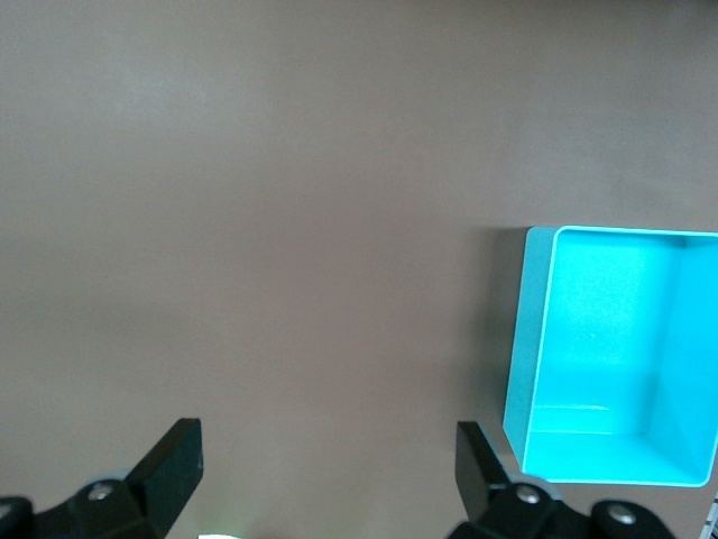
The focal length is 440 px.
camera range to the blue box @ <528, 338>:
552 millimetres
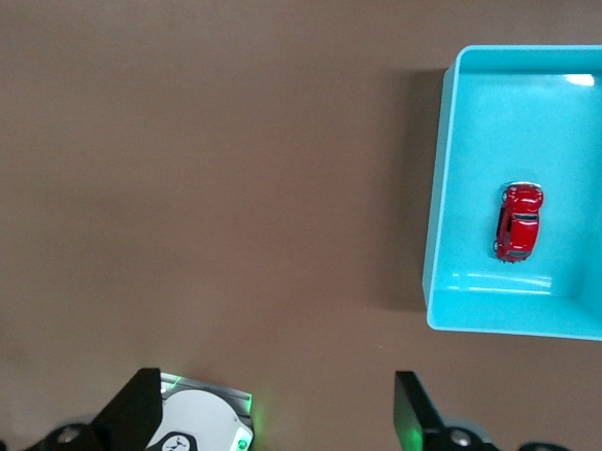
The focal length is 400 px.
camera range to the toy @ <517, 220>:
498 millimetres
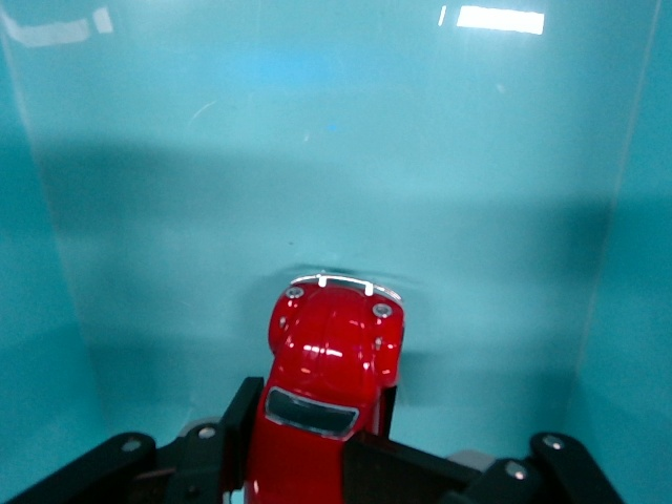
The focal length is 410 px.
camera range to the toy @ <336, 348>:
123 millimetres
